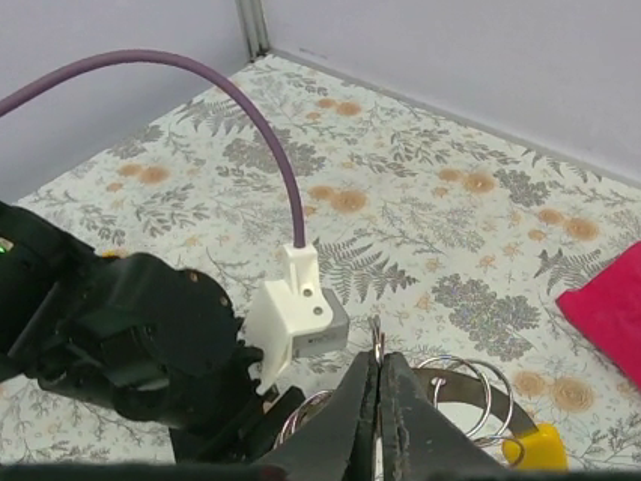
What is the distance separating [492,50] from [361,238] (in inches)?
12.99

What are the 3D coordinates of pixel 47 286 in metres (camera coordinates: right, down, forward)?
(-0.145, 0.025, 0.330)

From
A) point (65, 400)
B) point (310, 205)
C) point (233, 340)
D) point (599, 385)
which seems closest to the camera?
point (233, 340)

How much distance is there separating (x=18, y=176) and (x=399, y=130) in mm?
553

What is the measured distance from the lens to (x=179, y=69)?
1.037 metres

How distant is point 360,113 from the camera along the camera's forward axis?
914mm

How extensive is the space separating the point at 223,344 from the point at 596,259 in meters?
0.497

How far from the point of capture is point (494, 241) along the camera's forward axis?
27.00 inches

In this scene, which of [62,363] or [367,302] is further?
[367,302]

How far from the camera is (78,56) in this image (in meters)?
0.901

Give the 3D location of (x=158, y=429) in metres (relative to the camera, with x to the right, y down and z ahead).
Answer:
(-0.150, 0.177, 0.555)

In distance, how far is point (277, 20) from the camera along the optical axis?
1070 millimetres

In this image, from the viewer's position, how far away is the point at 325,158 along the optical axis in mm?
837

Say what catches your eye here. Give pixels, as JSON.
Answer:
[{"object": "yellow tag", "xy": [537, 445]}, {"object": "keyring", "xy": [464, 375]}]

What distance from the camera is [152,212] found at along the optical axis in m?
0.787

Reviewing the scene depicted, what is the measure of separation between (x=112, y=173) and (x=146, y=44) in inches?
9.52

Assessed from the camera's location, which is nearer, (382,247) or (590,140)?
(382,247)

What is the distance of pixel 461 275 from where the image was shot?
651mm
